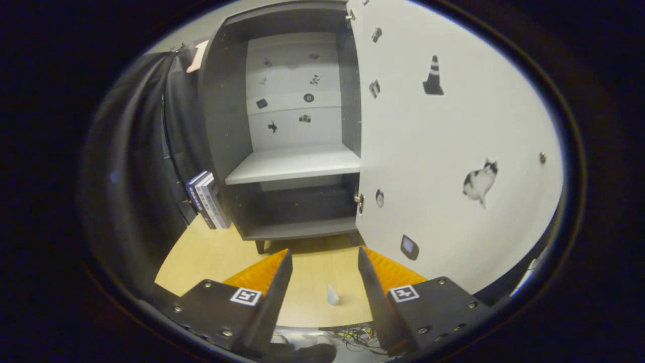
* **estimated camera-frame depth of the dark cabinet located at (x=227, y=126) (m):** 0.353
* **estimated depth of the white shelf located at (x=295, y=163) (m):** 0.419
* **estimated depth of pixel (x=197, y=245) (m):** 0.460
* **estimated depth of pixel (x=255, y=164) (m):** 0.429
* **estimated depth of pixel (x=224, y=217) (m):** 0.539
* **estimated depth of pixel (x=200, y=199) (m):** 0.455
